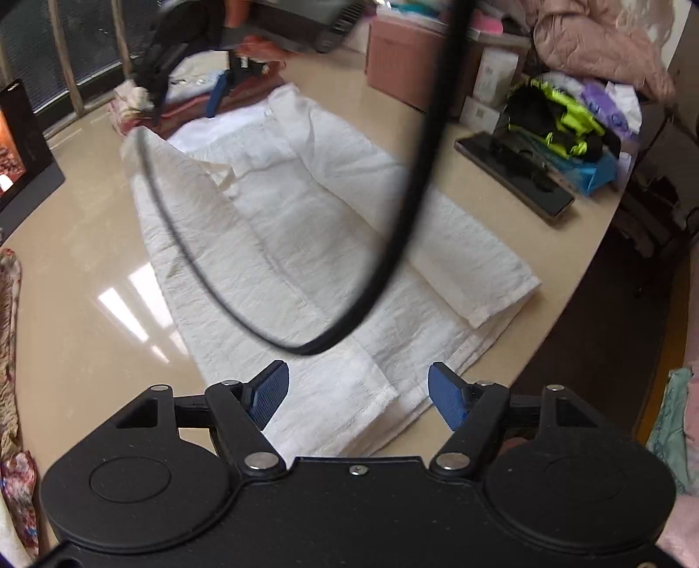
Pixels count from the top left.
**Given 20 inches, is the point at (227, 312) nearer the camera than that?**
yes

**How much farther than the point at (332, 171) is the point at (586, 290) from the camera? Use inches.**
about 30.9 inches

**How far apart are the point at (227, 312) and the point at (596, 157) in real space, point to point? Use inches.**
about 19.4 inches

**Along the viewing direction, how far away is the long white crinkled cotton garment at (306, 244)? Use inches.**
about 9.8 inches

**What's the z-distance of the point at (284, 259) from the camera? Use inches.**
about 9.5 inches

**how about the point at (596, 157), is it farther than 30 inches from the camera**
no

**Given the point at (465, 114) and the point at (90, 274), return the one closer to the camera.**
the point at (90, 274)

